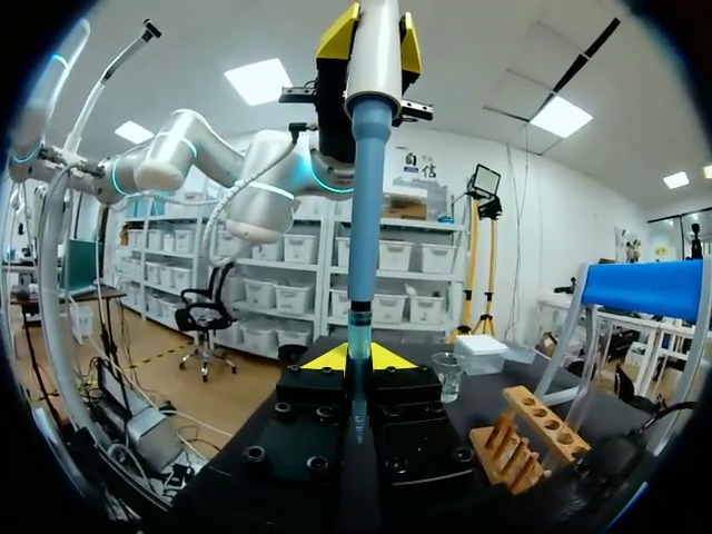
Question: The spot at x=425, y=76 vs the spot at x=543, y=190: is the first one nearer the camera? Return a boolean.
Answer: true

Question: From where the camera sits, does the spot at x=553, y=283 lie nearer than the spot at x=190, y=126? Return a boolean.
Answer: false

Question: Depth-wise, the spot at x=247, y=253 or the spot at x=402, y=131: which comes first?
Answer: the spot at x=247, y=253

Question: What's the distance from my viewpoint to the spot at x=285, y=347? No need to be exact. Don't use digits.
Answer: one hundred seventy-seven centimetres

